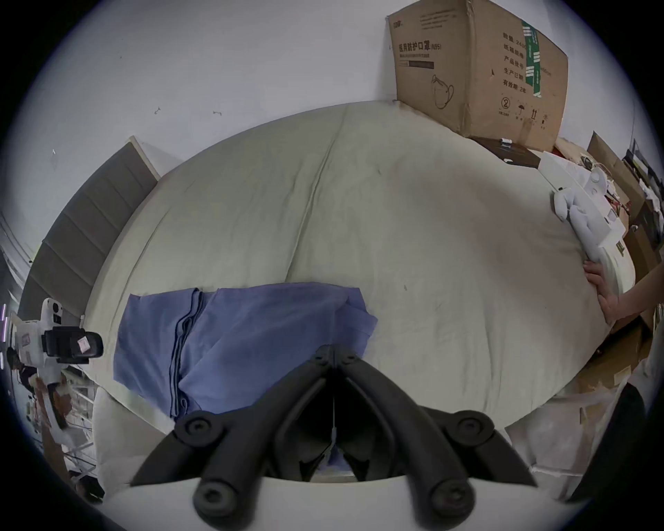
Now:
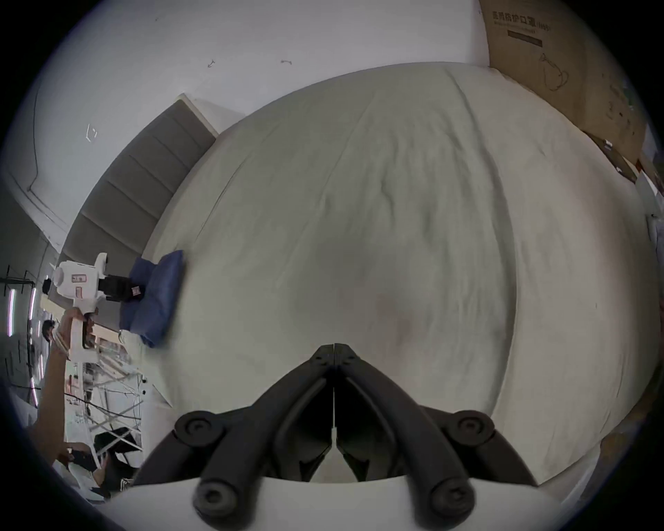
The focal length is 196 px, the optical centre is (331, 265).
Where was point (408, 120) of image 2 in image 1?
[274, 170]
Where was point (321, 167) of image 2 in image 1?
[207, 216]
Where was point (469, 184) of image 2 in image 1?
[287, 215]
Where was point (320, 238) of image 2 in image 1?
[193, 265]
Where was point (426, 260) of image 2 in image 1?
[239, 271]
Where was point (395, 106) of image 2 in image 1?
[273, 158]
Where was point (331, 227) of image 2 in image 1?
[200, 257]
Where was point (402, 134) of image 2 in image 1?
[262, 185]
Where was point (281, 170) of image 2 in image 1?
[186, 219]
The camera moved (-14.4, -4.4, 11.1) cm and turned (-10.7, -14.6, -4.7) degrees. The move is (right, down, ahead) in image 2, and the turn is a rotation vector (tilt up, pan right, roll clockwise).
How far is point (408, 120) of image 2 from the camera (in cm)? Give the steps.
Same point in image 1: (274, 170)
Lens distortion: too large to triangulate
Estimated depth ≈ 26.5 cm
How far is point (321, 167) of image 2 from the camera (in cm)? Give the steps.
Same point in image 1: (207, 216)
Lens distortion: too large to triangulate
Estimated depth ≈ 27.9 cm
